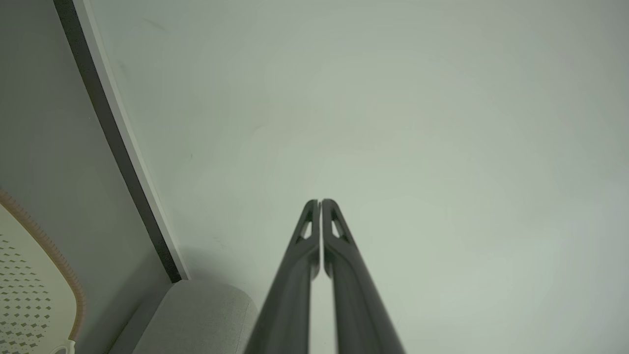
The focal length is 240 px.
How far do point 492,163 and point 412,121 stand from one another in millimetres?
250

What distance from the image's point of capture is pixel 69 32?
451 mm

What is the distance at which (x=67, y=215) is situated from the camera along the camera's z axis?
47.2cm

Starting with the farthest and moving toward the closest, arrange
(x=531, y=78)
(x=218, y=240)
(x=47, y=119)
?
(x=218, y=240) → (x=531, y=78) → (x=47, y=119)

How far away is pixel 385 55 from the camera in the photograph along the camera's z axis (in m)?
0.487

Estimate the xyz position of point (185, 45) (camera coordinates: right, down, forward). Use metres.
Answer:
(-0.263, -0.288, 0.477)

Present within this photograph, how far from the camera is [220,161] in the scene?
23.94 inches

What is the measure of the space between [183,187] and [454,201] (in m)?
0.749

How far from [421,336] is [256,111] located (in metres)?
1.115

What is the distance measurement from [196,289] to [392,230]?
0.586 meters

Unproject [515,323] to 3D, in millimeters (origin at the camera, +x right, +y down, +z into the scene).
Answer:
(821, 559, 933)

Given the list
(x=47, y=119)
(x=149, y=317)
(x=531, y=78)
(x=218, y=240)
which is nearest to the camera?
(x=47, y=119)

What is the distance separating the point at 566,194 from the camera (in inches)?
24.94

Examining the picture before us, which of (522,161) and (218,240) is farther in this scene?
(218,240)

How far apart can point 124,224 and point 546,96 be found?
108.2 cm

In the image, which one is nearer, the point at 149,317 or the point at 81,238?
the point at 81,238

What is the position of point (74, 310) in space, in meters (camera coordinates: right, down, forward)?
(-0.368, 0.191, 0.346)

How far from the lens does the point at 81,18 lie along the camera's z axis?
44.0 centimetres

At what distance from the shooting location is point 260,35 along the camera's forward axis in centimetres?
46.9

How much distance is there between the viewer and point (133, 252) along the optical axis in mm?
662

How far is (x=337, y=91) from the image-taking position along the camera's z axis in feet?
1.715

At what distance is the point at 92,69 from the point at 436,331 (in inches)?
55.33
